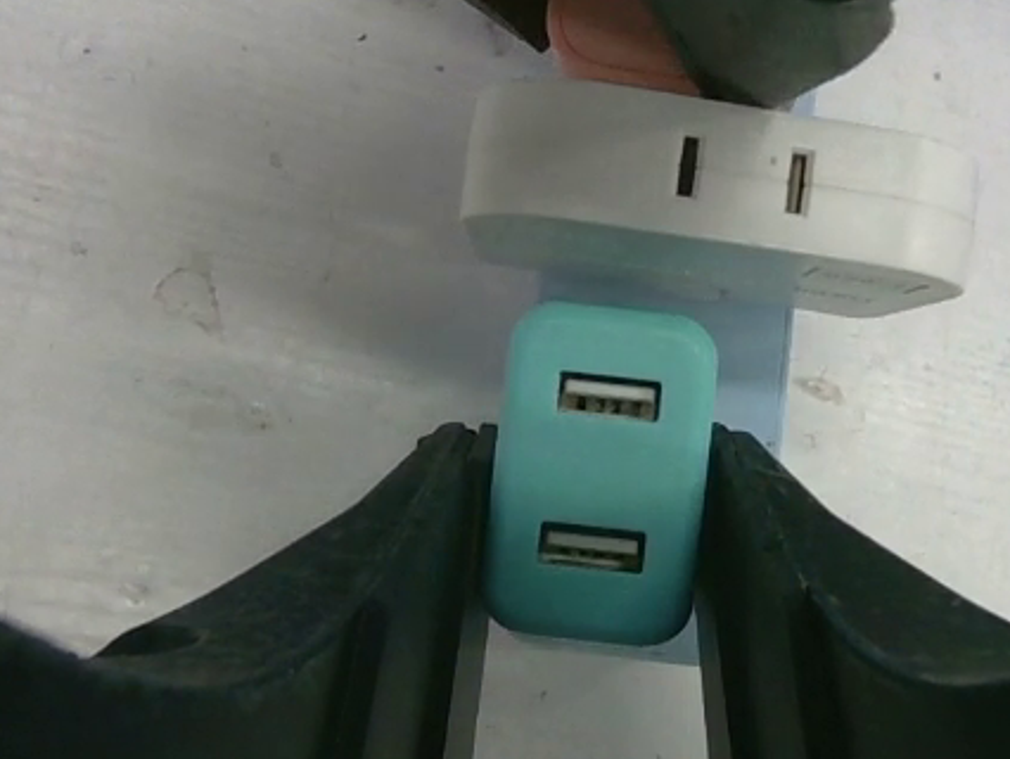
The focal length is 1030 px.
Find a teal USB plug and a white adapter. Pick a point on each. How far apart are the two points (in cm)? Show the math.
Teal USB plug: at (601, 449), depth: about 12.6 cm
White adapter: at (691, 195), depth: about 12.2 cm
Difference in the image plane: about 3.2 cm
Depth difference = 12.6 - 12.2 = 0.4 cm
Straight-line distance = sqrt(difference in the image plane^2 + depth difference^2) = sqrt(3.2^2 + 0.4^2) = 3.2 cm
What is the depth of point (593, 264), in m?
0.14
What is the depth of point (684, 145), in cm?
12.2
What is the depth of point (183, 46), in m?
0.18
